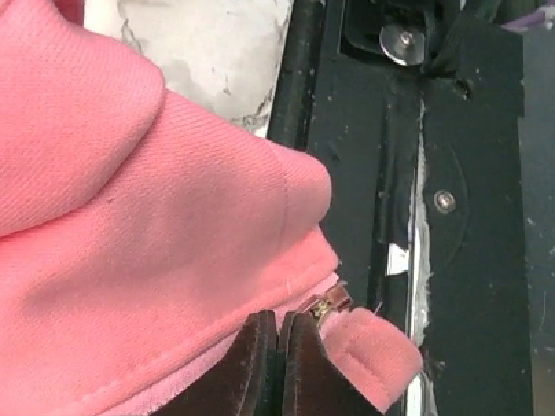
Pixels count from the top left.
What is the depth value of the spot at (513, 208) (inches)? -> It's roughly 11.0 in from the lens.
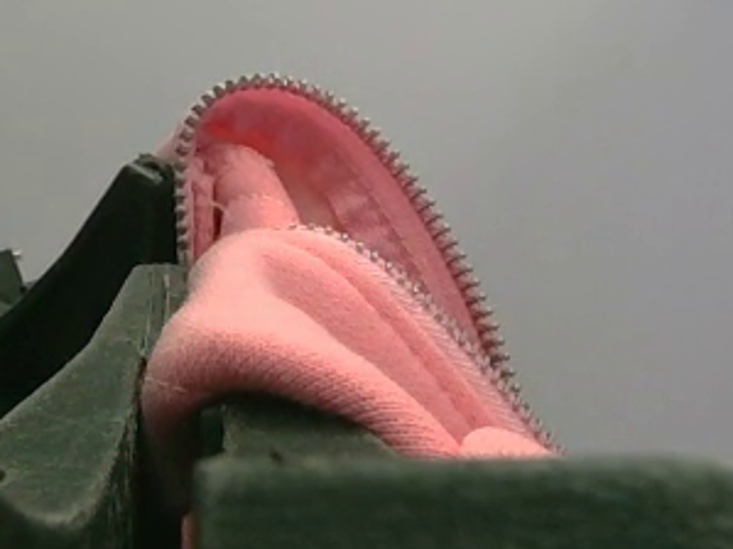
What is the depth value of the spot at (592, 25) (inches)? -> It's roughly 27.8 in from the lens.
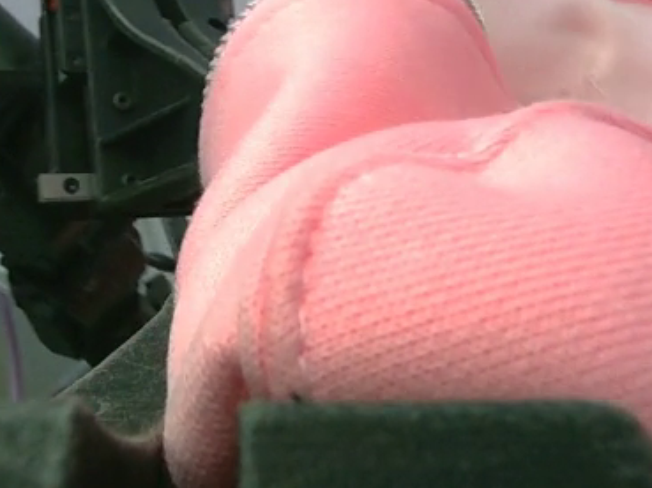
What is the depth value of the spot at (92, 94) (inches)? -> It's roughly 9.2 in from the lens.
